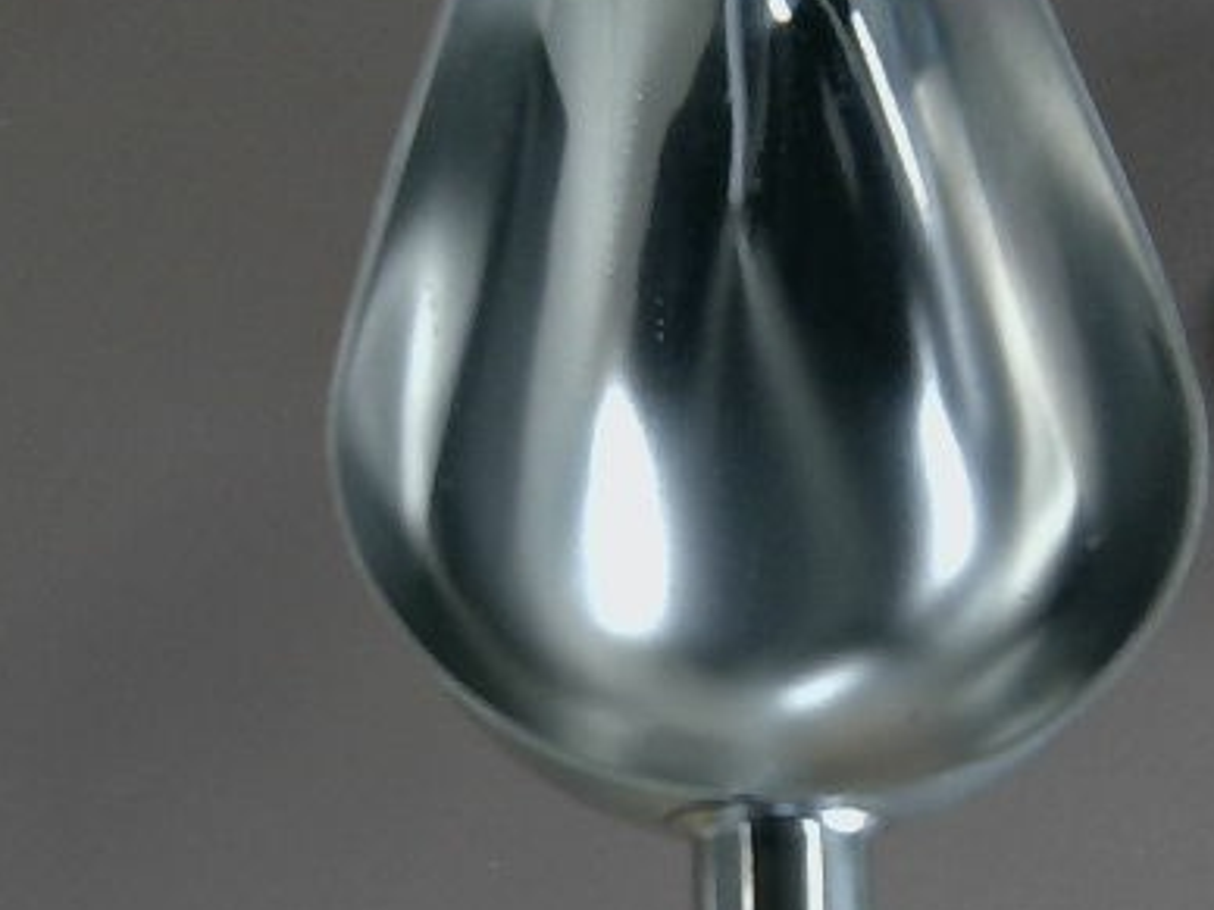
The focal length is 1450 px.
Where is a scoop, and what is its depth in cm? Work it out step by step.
Position in the image: (765, 411)
Edges: (430, 653), (1124, 653)
Size in the image = 1124 - 430 = 694 px
Actual size ≈ 5.7 cm
Depth = focal length × actual size / size in the image = 1450 × 5.7 / 694 = 11.9 cm
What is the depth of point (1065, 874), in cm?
41.6
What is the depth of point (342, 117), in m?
0.421
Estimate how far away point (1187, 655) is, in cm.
42.0
